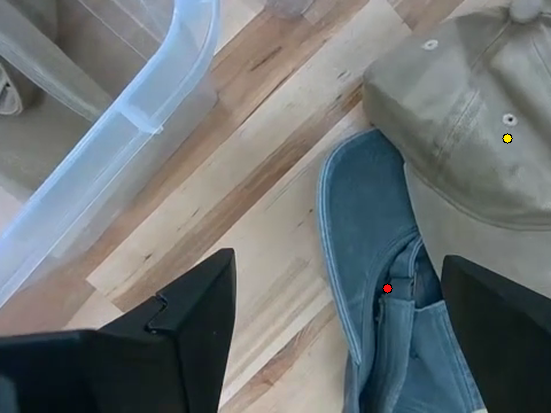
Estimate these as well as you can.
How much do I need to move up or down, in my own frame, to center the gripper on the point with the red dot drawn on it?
Down: 3.3 in.
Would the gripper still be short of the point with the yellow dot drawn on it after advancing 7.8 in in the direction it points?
Nope.
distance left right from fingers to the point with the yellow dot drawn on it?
Right: 3.2 in.
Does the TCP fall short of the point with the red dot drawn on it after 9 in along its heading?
Nope.
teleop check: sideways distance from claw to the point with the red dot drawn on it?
Right: 1.2 in.
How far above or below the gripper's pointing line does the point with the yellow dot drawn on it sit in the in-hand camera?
Up: 1.0 in.
